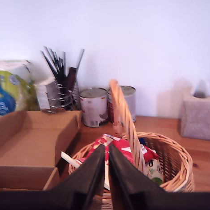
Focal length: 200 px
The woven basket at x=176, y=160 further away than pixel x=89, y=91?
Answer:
Nope
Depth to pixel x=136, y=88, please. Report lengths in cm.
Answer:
74.8 cm
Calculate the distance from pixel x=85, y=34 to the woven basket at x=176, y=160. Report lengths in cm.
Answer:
51.9 cm
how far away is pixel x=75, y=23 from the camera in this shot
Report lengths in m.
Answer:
0.709 m
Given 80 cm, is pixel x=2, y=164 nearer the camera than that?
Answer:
Yep
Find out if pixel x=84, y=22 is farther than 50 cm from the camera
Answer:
Yep
